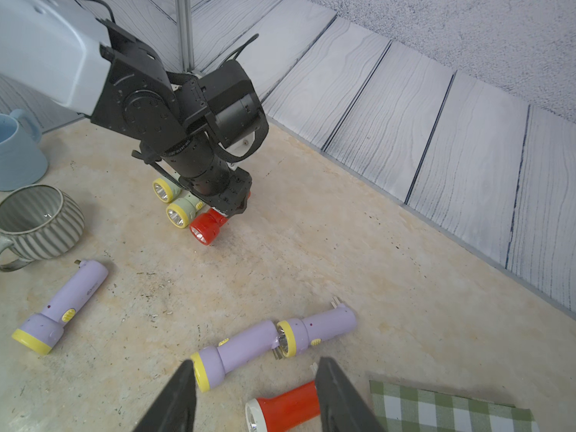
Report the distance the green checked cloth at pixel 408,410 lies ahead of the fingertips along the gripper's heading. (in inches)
5.3 inches
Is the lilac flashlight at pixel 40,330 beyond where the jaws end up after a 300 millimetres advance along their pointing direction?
no
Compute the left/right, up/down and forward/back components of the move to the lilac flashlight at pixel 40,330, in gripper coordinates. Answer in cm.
27.0 centimetres left, 16.7 centimetres down, 15.8 centimetres forward
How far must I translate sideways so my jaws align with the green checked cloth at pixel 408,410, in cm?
19.4 centimetres right
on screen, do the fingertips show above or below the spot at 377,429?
above
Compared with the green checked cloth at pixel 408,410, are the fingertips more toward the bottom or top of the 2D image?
top
